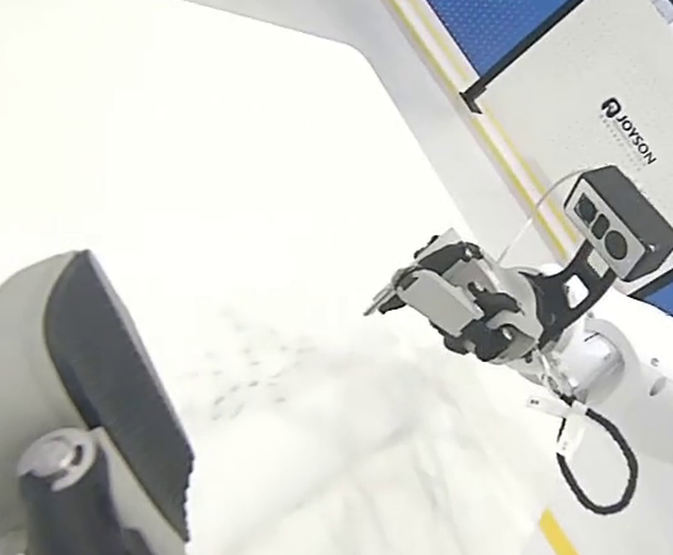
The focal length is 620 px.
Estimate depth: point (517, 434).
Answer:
62 cm
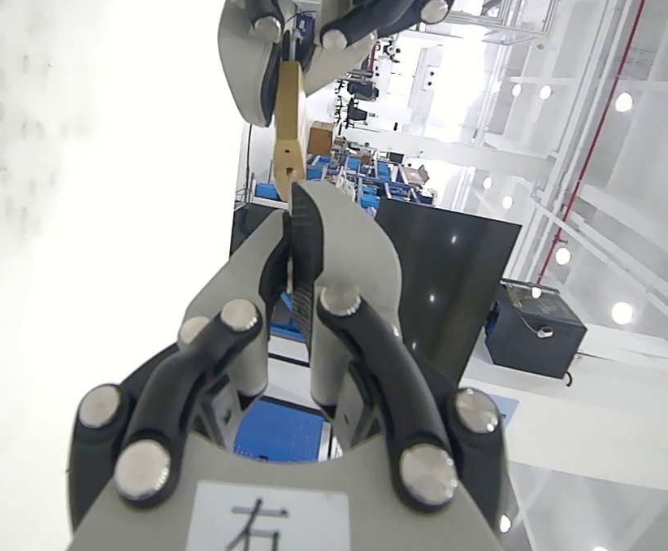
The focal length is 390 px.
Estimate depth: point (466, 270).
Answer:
234 cm
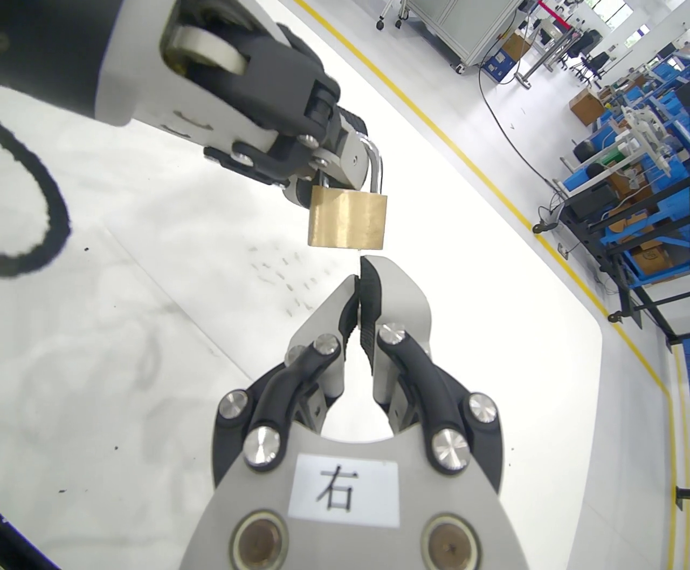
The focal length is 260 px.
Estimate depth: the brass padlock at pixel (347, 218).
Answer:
14 cm
